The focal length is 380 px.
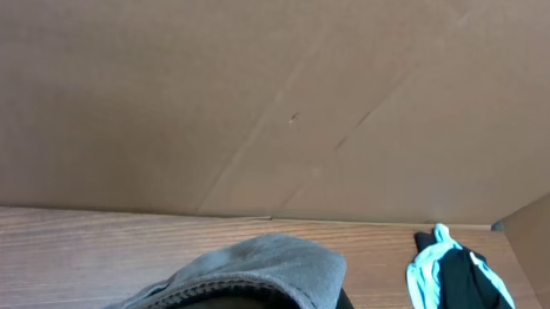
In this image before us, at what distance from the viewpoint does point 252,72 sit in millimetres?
387

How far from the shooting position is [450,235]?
0.857 m

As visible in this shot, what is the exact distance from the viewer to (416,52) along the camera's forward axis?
15.61 inches

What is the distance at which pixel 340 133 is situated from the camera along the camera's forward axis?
19.85 inches

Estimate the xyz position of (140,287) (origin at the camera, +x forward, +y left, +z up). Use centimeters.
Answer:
(52.5, 17.6, -17.6)

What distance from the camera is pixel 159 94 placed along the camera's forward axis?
394 millimetres

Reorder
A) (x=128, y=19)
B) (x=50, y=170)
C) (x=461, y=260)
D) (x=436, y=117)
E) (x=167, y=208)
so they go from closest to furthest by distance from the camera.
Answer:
(x=128, y=19) < (x=50, y=170) < (x=436, y=117) < (x=167, y=208) < (x=461, y=260)

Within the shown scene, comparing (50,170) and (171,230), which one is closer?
(50,170)

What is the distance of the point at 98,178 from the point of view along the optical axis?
0.497 metres

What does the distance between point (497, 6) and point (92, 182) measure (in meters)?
0.504

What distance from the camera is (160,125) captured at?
1.421 feet

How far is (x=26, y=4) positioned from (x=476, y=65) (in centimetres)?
43.8

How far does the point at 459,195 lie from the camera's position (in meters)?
0.759

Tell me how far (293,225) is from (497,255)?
57.0 cm

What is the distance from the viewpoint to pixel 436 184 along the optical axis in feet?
2.276

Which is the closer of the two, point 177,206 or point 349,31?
point 349,31

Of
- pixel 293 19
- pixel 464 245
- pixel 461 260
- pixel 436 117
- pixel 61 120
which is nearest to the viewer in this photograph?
pixel 293 19

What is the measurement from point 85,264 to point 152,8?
356 millimetres

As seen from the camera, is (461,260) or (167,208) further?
(461,260)

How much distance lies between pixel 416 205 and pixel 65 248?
0.609 meters

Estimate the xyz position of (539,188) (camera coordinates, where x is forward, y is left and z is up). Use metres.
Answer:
(0.810, -0.603, -0.077)

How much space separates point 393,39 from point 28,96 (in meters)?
0.350

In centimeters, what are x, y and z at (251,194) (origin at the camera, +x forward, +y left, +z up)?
(59.9, 3.5, -6.1)
